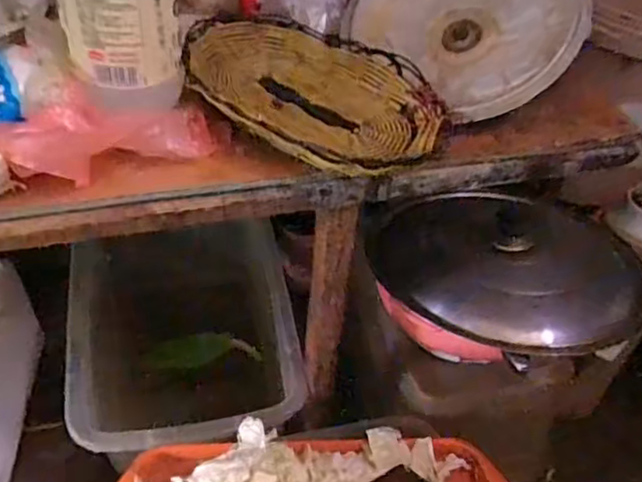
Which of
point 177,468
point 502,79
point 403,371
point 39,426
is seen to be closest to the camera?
point 502,79

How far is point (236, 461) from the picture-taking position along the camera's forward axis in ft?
1.995

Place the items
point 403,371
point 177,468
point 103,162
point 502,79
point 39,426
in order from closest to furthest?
1. point 103,162
2. point 502,79
3. point 177,468
4. point 403,371
5. point 39,426

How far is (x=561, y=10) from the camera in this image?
531 mm

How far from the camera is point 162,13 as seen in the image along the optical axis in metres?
0.451

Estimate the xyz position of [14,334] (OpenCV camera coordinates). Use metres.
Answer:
(-0.417, 0.128, 0.834)

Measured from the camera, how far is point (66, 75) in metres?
0.464

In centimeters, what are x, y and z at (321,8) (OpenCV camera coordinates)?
(0.1, -21.4, 57.4)

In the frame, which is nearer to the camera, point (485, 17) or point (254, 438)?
point (485, 17)

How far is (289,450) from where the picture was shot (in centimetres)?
65.4

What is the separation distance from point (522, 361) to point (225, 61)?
0.382 meters

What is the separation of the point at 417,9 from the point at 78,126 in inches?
13.37

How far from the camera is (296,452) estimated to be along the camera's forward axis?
0.659m

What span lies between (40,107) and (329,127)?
21.1 cm

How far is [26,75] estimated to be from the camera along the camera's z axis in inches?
17.74

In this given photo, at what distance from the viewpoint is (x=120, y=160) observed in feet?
1.506

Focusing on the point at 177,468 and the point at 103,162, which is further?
the point at 177,468

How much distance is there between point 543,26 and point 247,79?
0.262m

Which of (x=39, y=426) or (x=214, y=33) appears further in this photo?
(x=39, y=426)

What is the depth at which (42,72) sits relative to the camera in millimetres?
449

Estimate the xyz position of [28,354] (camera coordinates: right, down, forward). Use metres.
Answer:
(-0.419, 0.163, 0.877)

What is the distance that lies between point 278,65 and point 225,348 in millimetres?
388

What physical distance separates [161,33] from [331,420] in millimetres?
494
